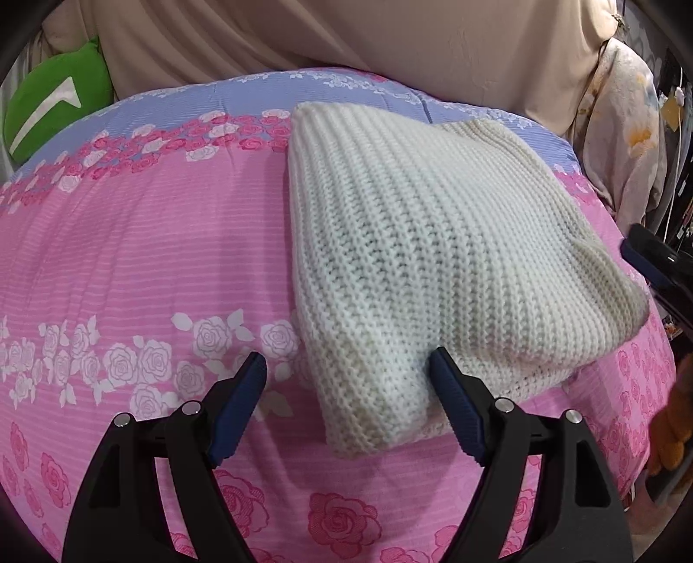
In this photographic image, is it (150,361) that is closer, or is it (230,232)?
(150,361)

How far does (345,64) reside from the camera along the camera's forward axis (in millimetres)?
411

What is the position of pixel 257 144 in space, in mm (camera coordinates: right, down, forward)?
(-90, -143, 235)

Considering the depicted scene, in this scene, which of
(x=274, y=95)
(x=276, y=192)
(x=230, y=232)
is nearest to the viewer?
(x=230, y=232)

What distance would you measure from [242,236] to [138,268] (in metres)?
0.078

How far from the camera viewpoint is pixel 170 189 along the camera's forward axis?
0.599 ft

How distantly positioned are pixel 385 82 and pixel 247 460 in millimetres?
594

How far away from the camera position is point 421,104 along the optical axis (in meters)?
0.374

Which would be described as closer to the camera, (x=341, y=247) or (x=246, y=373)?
(x=246, y=373)

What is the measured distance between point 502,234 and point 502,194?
1.60 inches

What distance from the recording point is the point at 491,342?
0.333ft

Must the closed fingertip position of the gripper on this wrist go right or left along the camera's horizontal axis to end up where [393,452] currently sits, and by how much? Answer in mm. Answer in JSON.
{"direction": "right", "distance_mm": 24}

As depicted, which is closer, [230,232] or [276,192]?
[230,232]

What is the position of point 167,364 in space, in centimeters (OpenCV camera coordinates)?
(-9.4, 4.2, 11.3)

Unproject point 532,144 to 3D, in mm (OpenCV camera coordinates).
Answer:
(400, -298, 404)

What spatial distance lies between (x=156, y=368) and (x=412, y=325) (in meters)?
0.131

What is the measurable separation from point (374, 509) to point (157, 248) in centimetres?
20.5

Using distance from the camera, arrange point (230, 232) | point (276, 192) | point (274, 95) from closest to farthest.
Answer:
point (230, 232) → point (276, 192) → point (274, 95)

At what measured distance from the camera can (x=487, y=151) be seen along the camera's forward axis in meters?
0.158

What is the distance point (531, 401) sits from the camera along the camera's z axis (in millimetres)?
131

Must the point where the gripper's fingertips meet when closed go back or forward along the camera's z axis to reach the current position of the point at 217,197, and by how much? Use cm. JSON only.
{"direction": "forward", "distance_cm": 5.4}

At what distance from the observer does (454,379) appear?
0.085m

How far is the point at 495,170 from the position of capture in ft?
0.478

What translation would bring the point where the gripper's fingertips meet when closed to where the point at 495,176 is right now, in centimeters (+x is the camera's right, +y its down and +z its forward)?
(9.7, -10.4, 1.2)

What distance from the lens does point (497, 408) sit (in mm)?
66

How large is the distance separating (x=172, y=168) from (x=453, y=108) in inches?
18.62

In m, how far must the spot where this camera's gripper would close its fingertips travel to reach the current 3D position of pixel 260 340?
0.045
